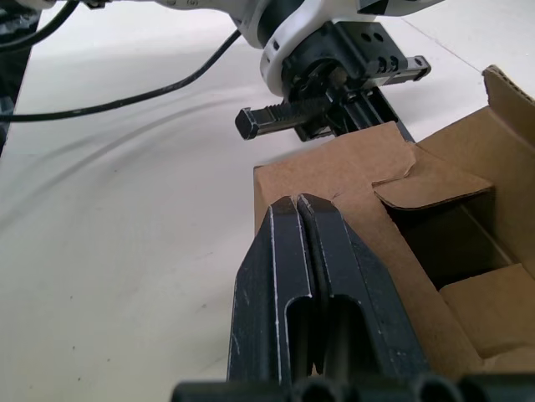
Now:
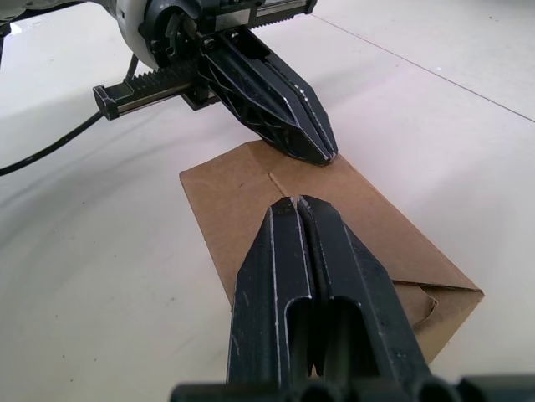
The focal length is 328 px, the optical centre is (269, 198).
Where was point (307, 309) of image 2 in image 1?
on the gripper
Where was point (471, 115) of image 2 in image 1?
out of view
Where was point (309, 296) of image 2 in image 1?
on the gripper
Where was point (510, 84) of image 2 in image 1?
out of view
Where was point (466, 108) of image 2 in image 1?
out of view
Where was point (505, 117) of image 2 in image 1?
out of view
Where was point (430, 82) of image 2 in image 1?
hidden
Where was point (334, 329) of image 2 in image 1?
on the gripper
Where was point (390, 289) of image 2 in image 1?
on the gripper
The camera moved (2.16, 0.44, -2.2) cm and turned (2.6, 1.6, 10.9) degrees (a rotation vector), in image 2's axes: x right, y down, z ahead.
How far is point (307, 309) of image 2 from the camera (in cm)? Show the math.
Match in image 1: it moves with the camera, so can't triangulate
Depth ≈ 5.9 cm
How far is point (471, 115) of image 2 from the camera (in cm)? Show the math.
Match in image 1: out of view, so can't triangulate
Depth ≈ 23.5 cm
